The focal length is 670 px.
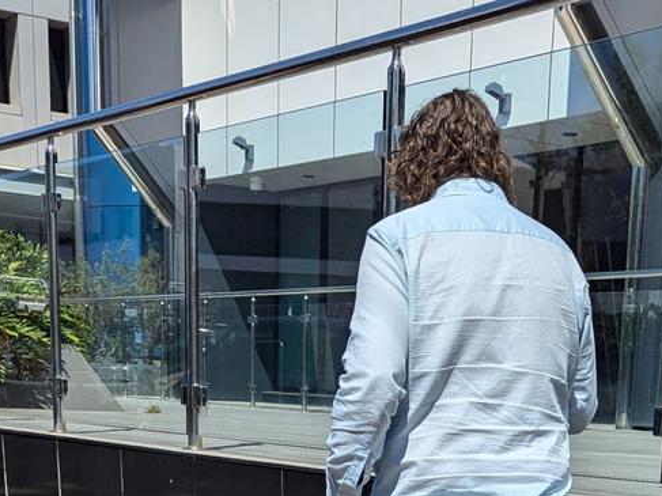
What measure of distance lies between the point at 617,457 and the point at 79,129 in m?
3.06

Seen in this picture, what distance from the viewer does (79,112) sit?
10.8 m

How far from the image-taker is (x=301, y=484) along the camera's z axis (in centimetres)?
263

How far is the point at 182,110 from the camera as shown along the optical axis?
3278mm

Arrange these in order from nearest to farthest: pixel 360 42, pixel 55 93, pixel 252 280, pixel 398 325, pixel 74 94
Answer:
pixel 398 325, pixel 360 42, pixel 252 280, pixel 74 94, pixel 55 93

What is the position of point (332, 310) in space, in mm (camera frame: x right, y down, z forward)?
(8, 344, 3667)

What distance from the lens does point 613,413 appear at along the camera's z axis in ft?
8.23

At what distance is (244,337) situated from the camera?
417cm

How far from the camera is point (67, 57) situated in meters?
20.2

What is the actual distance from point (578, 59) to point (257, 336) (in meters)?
2.59

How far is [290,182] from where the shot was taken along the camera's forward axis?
4.57m

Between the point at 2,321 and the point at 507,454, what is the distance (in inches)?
158

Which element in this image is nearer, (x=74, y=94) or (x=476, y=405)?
(x=476, y=405)

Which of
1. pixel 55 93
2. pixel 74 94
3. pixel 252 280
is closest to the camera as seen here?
pixel 252 280

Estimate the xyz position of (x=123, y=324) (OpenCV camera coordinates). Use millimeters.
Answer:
(-1249, 458, 4046)

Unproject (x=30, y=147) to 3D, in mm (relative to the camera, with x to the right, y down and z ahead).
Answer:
(-1827, -612, 4115)

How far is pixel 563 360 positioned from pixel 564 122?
200cm

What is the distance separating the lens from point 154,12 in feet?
40.3

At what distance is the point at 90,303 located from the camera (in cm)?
409

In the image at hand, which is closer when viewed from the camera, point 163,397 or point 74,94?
point 163,397

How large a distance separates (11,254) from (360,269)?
3.66m

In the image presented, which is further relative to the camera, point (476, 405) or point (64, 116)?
point (64, 116)

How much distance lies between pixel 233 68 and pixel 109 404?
8544 mm
